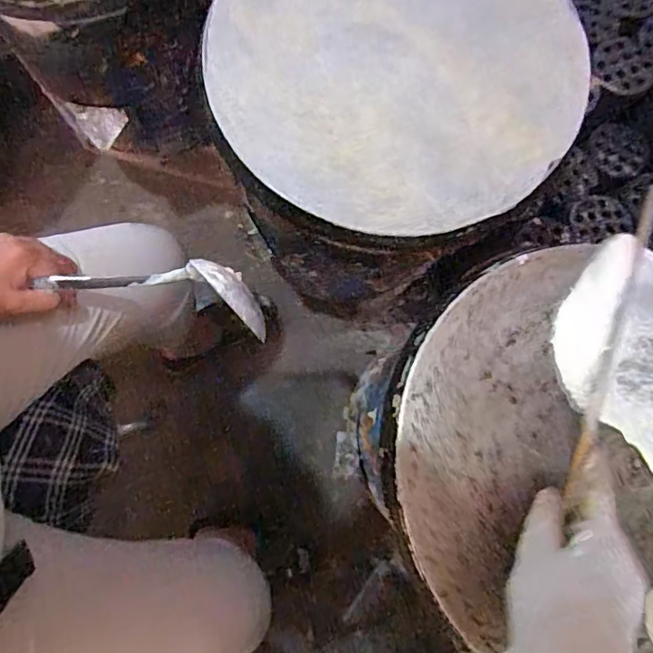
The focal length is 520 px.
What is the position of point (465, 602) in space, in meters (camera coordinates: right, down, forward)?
(0.107, 0.213, 0.435)

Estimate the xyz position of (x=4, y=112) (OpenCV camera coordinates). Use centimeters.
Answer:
(-63.5, -42.1, 95.0)

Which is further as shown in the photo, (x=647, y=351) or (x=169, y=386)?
(x=169, y=386)

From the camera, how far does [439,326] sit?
47.1 cm

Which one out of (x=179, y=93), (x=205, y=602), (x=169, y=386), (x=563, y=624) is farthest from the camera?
(x=169, y=386)

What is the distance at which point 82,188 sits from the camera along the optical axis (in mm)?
1146

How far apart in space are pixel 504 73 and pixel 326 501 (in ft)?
2.81

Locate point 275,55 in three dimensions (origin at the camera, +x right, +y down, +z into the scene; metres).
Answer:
(-0.051, -0.270, 0.491)

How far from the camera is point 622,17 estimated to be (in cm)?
84.6

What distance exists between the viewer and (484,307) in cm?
47.6

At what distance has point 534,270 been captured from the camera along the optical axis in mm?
489

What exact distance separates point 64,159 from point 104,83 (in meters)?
0.49

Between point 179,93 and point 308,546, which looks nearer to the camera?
point 179,93

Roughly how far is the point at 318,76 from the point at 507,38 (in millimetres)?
195

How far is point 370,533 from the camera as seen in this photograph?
3.546 feet

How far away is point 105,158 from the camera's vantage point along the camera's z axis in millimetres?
1118

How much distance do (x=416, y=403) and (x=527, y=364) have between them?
10.5 cm

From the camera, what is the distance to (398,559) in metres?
1.06

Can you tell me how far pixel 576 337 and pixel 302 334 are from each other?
72.7 cm

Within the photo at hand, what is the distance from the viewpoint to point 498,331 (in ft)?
1.55

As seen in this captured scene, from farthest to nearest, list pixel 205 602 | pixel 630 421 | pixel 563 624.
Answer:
pixel 205 602 > pixel 630 421 > pixel 563 624

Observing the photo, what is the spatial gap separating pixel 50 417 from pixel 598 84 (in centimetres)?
90.9

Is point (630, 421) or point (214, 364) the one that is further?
point (214, 364)
